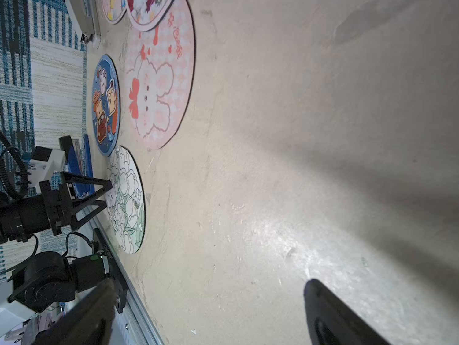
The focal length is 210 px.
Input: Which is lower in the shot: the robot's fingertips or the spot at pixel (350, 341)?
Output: the spot at pixel (350, 341)
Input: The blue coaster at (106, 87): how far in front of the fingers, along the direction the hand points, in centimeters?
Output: 36.5 centimeters
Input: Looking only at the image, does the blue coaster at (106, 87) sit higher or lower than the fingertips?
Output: higher
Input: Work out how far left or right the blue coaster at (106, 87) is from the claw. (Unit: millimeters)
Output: 203 millimeters to the left
